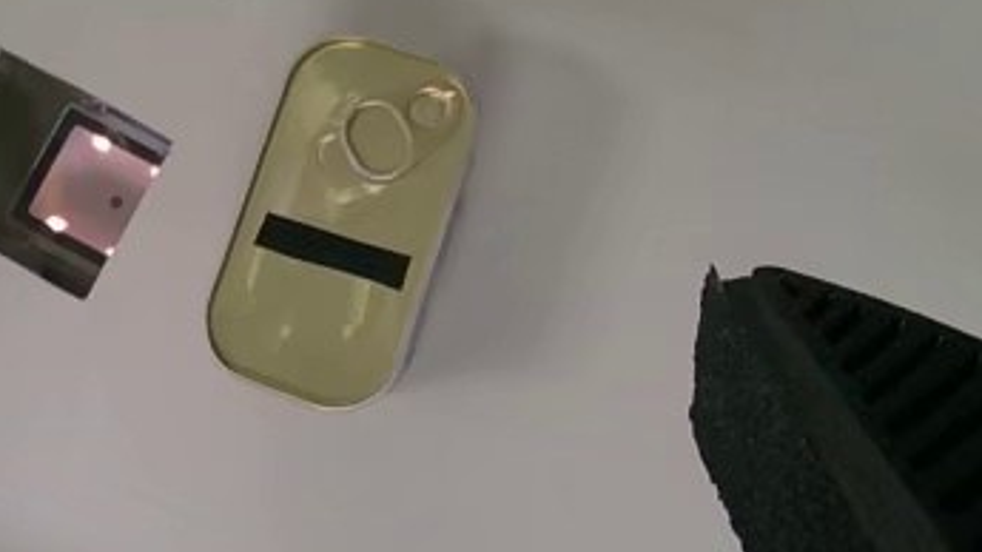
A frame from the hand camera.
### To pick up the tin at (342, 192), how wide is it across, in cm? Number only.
5.5

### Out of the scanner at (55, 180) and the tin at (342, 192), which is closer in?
tin

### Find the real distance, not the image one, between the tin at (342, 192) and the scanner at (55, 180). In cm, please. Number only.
11.5

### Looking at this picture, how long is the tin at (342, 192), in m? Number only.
0.099

